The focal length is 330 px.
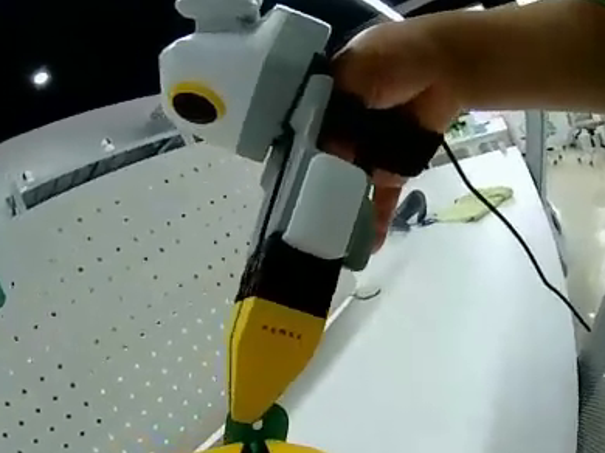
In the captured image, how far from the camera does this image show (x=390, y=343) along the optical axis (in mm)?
443

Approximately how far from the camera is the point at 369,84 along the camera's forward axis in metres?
0.133

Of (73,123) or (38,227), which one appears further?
(73,123)

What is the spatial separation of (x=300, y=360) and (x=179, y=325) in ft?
1.024

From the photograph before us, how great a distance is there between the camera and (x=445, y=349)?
0.375m

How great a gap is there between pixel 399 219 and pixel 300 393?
0.654 metres

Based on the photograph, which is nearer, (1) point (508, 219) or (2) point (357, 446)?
(2) point (357, 446)

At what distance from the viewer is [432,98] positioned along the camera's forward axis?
0.511 feet

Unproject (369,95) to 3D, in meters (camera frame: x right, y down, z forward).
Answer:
(0.031, -0.058, 0.134)

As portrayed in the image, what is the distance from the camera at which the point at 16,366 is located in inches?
8.30

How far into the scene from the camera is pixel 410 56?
0.454 feet

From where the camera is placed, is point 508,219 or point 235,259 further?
point 508,219

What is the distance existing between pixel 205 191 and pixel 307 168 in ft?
1.200

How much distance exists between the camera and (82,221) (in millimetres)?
308

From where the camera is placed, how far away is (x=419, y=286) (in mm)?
578

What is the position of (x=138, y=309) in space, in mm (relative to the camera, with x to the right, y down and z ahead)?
(-187, 91, 333)

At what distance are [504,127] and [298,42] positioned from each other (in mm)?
4160

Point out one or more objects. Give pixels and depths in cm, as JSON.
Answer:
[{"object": "white table", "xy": [441, 377], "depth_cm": 33.0}]
